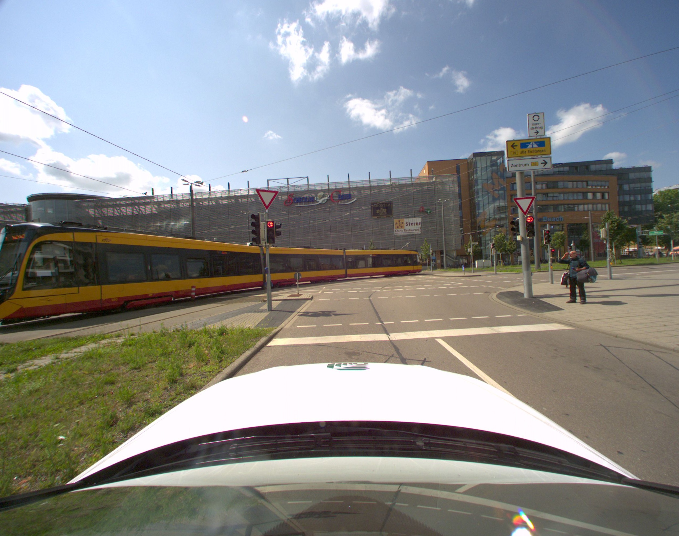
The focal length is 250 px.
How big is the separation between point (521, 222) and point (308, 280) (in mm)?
68806

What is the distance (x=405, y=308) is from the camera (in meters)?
8.87

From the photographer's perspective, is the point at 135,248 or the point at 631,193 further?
the point at 631,193

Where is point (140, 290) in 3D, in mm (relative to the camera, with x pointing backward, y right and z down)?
(-10906, -8757, 1017)

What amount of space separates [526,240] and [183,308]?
80923mm

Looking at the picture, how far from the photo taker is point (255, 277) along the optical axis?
731 inches

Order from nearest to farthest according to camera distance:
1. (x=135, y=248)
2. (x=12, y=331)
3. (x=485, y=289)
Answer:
(x=12, y=331) < (x=135, y=248) < (x=485, y=289)

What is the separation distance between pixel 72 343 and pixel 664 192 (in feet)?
420

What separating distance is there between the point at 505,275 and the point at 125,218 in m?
87.5

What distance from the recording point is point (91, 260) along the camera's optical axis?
371 inches

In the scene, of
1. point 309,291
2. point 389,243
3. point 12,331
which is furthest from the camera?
point 389,243

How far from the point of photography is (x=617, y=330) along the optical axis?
204 inches

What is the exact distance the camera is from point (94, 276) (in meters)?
9.46

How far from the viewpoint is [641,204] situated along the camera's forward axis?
74.7 meters

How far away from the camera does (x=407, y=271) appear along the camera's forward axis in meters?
33.1

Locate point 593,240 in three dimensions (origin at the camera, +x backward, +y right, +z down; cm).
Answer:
(-6988, 6846, -712)

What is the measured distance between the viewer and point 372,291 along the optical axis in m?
15.0

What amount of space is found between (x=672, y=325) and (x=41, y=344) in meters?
13.2

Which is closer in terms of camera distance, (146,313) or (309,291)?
(146,313)

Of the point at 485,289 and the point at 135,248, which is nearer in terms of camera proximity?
the point at 135,248

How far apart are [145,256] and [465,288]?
58.2ft

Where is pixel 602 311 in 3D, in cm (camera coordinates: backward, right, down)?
(-676, 688, 119)

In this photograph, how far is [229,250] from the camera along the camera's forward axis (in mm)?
16278
